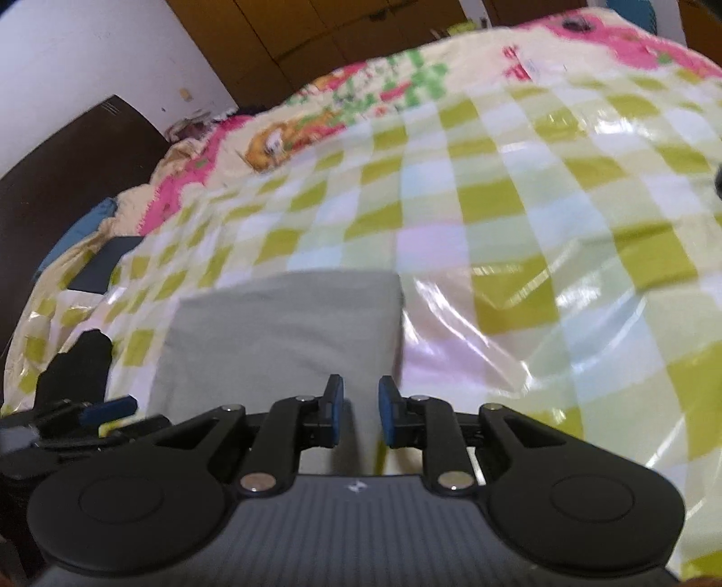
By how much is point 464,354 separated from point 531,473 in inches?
5.88

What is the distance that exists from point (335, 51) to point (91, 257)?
1870mm

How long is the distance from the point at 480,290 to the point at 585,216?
106 mm

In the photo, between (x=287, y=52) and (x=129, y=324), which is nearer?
(x=129, y=324)

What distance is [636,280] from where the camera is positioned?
15.7 centimetres

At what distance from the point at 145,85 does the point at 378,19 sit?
1412 millimetres

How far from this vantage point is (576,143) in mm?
263

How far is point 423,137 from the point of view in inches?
16.40

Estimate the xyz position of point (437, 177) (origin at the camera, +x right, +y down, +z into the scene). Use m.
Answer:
(0.084, -0.130, 0.322)

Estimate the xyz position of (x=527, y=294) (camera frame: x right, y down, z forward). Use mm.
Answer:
(110, -6, 197)

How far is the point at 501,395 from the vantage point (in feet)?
0.569

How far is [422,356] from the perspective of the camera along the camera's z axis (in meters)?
0.211

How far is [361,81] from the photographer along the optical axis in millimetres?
786

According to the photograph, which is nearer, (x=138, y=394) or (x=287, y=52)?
(x=138, y=394)

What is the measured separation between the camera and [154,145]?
3.952ft

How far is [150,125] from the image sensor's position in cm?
119.5

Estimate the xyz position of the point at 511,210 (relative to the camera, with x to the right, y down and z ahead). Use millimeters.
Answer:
(129, -77, 251)

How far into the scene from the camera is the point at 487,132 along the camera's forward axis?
1.140 feet

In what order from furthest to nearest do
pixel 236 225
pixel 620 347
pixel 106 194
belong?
1. pixel 106 194
2. pixel 236 225
3. pixel 620 347

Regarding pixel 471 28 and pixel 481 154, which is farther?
pixel 471 28

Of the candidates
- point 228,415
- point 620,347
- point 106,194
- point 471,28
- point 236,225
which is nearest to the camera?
point 228,415

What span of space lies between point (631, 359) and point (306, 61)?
2.335m

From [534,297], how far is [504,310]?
22mm
